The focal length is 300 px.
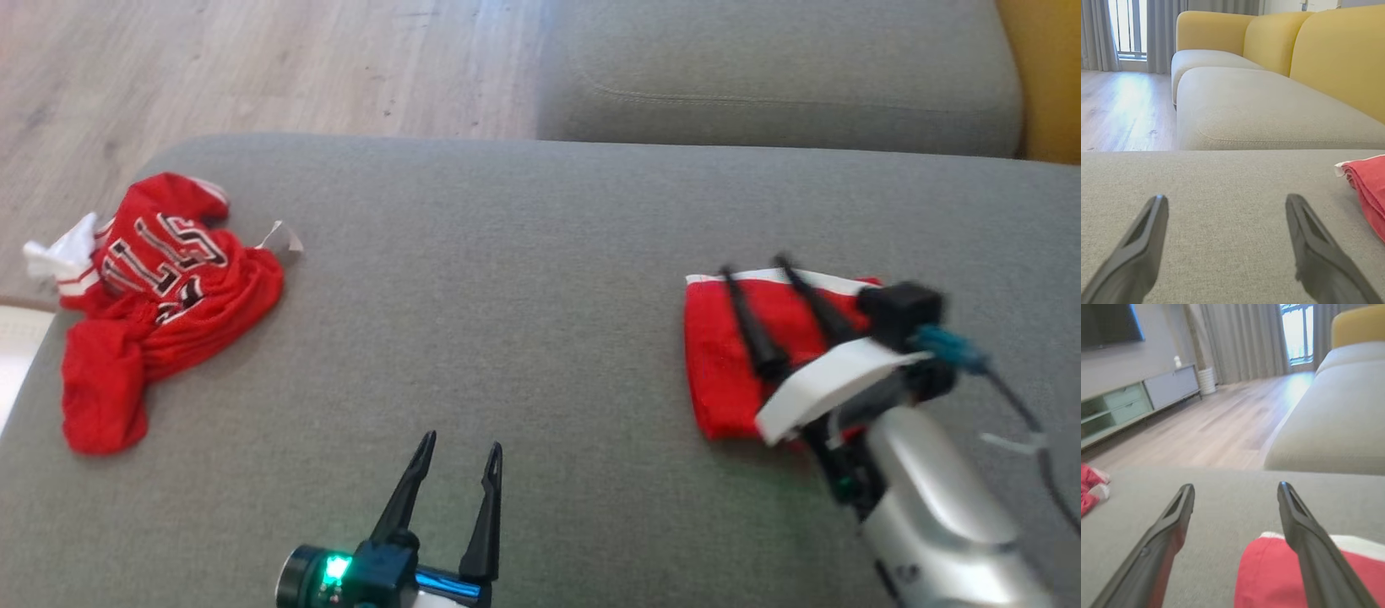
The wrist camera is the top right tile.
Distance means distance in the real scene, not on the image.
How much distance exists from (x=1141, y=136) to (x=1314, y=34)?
1004 mm

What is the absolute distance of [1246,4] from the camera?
3588 mm

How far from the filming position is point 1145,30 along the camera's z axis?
356.4 cm

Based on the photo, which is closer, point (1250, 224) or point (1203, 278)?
point (1203, 278)

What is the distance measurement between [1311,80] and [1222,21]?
1.590 m

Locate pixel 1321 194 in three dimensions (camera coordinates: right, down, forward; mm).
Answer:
(102, 50, 341)

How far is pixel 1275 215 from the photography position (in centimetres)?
29.7

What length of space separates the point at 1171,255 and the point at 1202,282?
37 mm

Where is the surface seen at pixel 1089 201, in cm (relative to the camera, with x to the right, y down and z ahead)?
(-14.8, 5.1, 29.9)

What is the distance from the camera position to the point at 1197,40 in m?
2.784

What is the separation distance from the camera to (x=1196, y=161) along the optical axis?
0.418 m

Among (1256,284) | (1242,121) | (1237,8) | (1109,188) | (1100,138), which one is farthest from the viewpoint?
(1237,8)

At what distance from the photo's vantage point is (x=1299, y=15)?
5.811 feet

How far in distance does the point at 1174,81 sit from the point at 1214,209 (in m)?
1.640

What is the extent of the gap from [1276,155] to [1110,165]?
0.242 m

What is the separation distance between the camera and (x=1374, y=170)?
29.6cm

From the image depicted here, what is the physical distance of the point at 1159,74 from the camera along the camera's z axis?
3500 mm

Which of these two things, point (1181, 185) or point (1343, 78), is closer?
point (1181, 185)

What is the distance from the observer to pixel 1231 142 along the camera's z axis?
66.4 centimetres

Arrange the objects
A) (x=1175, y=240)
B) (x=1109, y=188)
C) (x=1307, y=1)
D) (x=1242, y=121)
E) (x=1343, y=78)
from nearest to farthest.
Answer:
(x=1175, y=240) → (x=1109, y=188) → (x=1242, y=121) → (x=1343, y=78) → (x=1307, y=1)

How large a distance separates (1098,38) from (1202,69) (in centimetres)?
251.7

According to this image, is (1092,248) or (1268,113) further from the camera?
(1268,113)

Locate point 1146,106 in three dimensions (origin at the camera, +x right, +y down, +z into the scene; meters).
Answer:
(-0.629, -0.333, 2.194)
